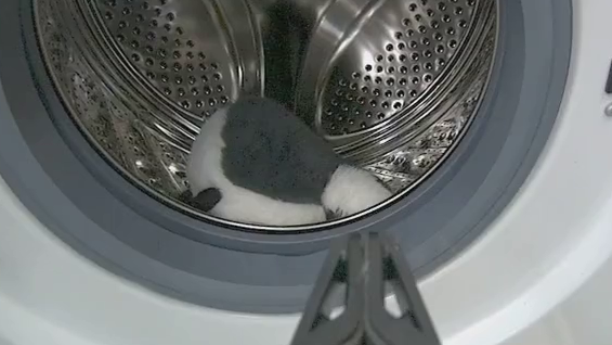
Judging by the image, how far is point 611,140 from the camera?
1.029 feet

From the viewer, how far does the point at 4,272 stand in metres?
0.37

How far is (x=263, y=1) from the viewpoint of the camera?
25.91 inches

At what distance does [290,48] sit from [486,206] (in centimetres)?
41.4

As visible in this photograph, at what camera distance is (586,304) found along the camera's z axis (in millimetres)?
357

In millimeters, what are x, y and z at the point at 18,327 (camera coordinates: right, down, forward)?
(-198, 107, 381)

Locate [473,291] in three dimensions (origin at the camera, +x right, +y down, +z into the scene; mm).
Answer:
(122, 88, 377)

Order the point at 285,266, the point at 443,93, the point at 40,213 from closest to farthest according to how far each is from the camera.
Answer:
1. the point at 40,213
2. the point at 285,266
3. the point at 443,93

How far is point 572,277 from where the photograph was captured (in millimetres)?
351

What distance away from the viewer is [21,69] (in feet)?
1.08

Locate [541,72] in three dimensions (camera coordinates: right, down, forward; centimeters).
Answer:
(13.1, -5.7, 29.1)

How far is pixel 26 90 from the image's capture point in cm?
33.8

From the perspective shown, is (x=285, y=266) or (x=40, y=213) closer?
(x=40, y=213)

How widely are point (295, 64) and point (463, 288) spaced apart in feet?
1.34

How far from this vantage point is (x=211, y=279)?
1.233 feet

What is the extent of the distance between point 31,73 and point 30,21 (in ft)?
0.11

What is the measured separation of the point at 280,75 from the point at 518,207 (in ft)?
1.38

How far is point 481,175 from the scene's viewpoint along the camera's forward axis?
33.7 centimetres

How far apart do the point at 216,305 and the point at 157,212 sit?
9.2 cm

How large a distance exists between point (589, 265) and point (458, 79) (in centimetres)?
39.5

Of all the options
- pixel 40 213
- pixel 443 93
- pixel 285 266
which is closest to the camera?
pixel 40 213

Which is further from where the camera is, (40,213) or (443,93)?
(443,93)

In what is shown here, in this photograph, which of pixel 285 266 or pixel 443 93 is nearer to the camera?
pixel 285 266
